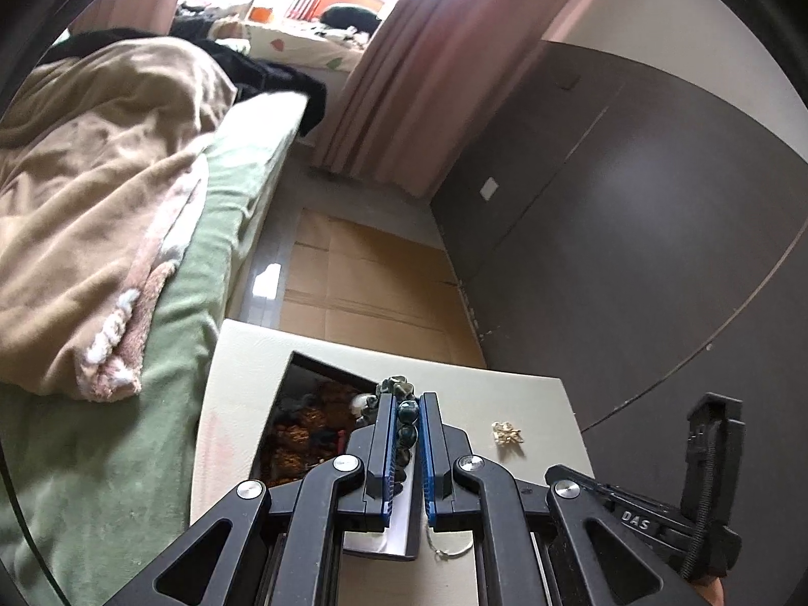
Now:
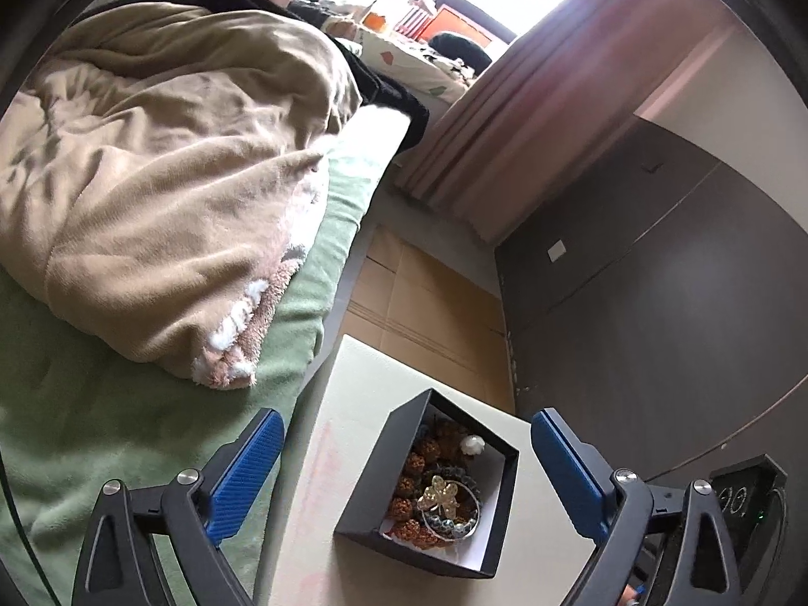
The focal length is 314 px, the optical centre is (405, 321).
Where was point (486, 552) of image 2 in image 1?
[408, 528]
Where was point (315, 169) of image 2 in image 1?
[188, 171]
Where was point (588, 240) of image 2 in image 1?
[517, 171]
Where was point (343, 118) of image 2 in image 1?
[219, 114]
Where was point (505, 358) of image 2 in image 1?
[461, 307]
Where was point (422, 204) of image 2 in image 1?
[344, 177]
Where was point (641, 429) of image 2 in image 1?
[616, 347]
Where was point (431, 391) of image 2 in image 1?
[294, 354]
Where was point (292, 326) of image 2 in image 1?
[174, 325]
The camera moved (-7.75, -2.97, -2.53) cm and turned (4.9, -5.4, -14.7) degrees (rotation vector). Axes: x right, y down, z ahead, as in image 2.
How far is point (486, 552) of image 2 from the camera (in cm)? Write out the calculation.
Same point in image 1: (408, 528)
Lens distortion: too large to triangulate
Depth ≈ 18.0 cm
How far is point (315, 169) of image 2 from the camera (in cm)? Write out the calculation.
Same point in image 1: (188, 171)
Lens distortion: too large to triangulate
Depth ≈ 36.4 cm
